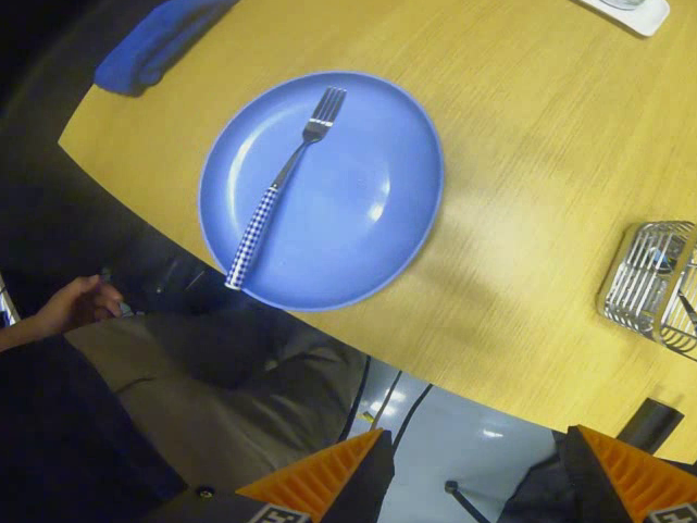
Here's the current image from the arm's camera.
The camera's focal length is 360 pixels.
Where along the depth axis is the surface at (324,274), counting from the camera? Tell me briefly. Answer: Close to 295 millimeters.
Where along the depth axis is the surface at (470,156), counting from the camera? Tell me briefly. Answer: Close to 274 millimeters.
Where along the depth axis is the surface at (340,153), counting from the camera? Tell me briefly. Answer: Close to 291 millimeters.
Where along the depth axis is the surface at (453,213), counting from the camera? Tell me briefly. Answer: Close to 280 millimeters.
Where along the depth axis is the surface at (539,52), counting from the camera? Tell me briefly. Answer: Close to 250 millimeters.
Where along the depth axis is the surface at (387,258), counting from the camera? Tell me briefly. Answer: Close to 277 millimeters.
